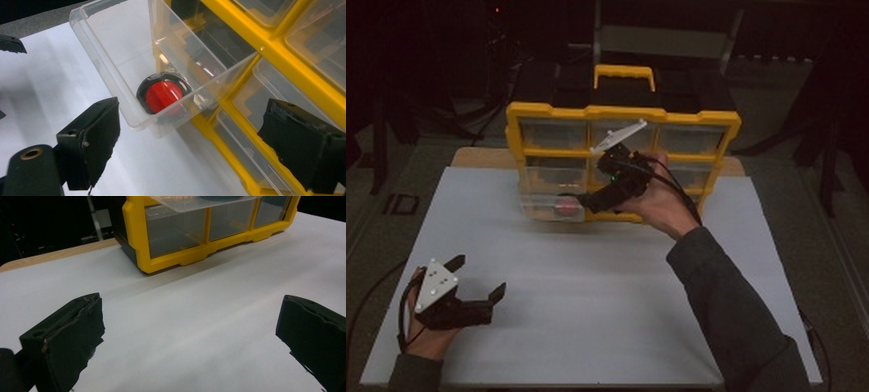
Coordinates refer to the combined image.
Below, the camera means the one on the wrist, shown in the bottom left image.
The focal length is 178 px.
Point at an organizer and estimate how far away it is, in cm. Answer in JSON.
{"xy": [183, 257], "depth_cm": 31.0}
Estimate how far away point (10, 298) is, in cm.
26.3
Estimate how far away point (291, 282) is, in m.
0.28
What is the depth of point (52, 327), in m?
0.06
